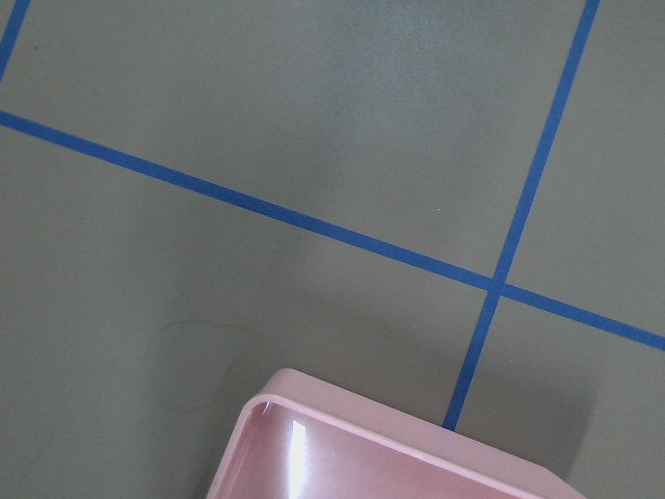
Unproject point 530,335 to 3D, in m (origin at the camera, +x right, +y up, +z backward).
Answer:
(0.148, -0.066, -0.362)

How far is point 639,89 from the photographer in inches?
14.35

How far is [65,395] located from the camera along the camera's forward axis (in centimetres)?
35.4

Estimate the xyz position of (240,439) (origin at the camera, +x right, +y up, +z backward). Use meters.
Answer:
(-0.051, -0.104, -0.262)

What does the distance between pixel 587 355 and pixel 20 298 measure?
425 mm

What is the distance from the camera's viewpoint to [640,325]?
1.198 ft

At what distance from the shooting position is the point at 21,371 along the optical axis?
1.157 ft

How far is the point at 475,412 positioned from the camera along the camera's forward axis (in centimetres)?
36.1

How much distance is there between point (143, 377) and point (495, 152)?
31.1 centimetres

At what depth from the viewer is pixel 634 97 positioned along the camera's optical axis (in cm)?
36.4

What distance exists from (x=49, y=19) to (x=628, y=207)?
45.5cm

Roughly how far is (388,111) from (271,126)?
0.287 feet

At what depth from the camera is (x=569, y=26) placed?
14.30 inches

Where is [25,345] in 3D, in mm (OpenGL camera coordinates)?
(-227, -72, -353)

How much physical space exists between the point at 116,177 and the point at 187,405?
0.580ft

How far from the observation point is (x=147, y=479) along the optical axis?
0.35 m

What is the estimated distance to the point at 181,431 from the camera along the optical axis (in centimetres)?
35.6

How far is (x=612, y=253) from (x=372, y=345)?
195 millimetres
